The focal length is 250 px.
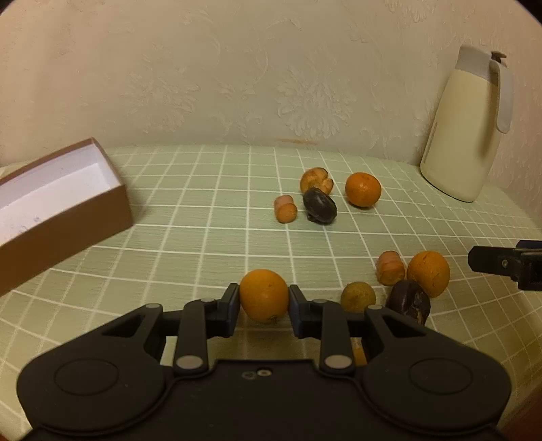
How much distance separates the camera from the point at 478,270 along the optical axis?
138mm

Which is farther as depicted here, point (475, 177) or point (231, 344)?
point (475, 177)

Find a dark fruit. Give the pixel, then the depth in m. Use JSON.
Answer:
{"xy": [319, 205], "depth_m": 0.239}

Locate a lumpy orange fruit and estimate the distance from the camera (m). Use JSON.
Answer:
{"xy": [315, 180], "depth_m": 0.270}

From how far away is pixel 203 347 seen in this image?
68 mm

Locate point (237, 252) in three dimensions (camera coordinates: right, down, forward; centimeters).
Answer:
(-2.4, 1.7, 21.5)

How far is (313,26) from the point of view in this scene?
0.29m

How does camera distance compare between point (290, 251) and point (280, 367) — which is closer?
point (280, 367)

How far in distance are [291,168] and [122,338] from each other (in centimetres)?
31.9

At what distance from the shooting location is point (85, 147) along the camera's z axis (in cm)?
30.6

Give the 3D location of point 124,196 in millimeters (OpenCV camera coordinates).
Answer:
(-129, -32, 205)

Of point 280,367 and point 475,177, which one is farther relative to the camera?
point 475,177

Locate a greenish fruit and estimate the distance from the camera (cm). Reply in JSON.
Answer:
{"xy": [358, 296], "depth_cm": 15.7}

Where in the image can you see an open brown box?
(57, 207)

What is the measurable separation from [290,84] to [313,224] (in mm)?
255

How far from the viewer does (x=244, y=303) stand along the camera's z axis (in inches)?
5.66

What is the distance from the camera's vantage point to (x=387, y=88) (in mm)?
359

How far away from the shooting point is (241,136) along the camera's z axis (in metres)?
0.42

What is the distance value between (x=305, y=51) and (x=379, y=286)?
1.178 ft

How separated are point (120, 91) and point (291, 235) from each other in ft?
1.26

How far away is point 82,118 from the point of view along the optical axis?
13.80 inches

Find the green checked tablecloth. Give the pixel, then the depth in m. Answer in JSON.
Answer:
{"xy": [203, 210], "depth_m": 0.256}
